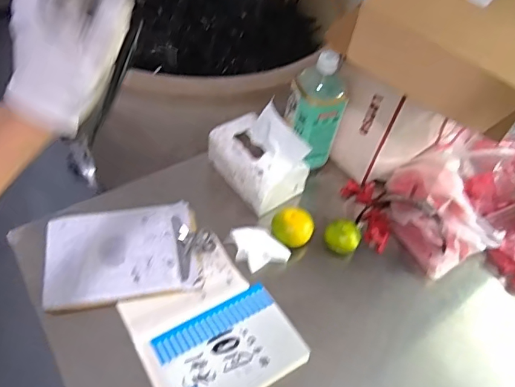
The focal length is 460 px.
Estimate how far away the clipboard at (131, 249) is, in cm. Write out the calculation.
Edges: (42, 284), (203, 264)
Physical size ≈ 24.0 cm
Apparent size = √((203 − 42)² + (284 − 264)²) = 162 px
Distance = focal length × physical size / apparent size = 460 × 24.0 / 162 = 68.1 cm
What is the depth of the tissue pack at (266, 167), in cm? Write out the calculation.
Edges: (230, 121), (294, 198)
Physical size ≈ 16.4 cm
Apparent size = √((294 − 230)² + (198 − 121)²) = 100 px
Distance = focal length × physical size / apparent size = 460 × 16.4 / 100 = 75.4 cm
